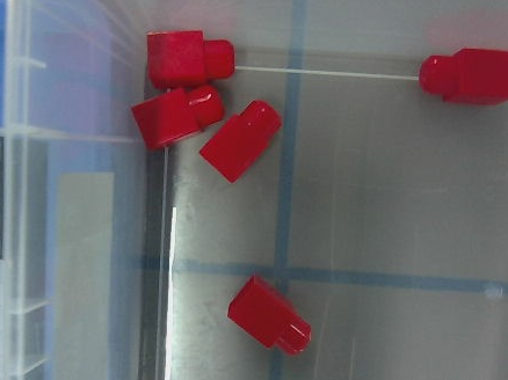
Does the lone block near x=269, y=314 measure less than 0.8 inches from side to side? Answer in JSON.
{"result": false}
